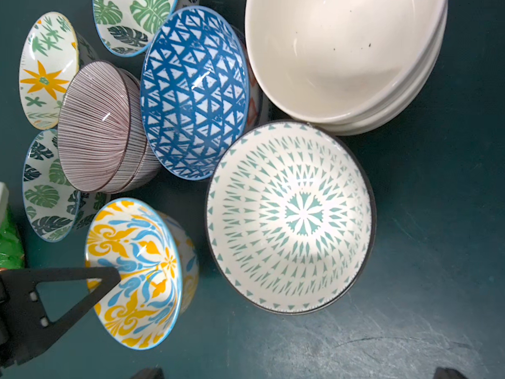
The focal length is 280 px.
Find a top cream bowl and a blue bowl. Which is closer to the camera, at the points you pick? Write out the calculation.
Top cream bowl: at (337, 37), depth ≈ 20.8 cm
Blue bowl: at (195, 82), depth ≈ 26.3 cm
Depths: 20.8 < 26.3
Closer: top cream bowl
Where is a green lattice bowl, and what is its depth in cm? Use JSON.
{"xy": [290, 206], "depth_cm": 23.4}
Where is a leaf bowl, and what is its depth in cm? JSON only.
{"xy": [134, 6], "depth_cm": 30.3}
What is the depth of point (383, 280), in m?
0.23
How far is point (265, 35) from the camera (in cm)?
18.4
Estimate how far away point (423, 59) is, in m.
0.14
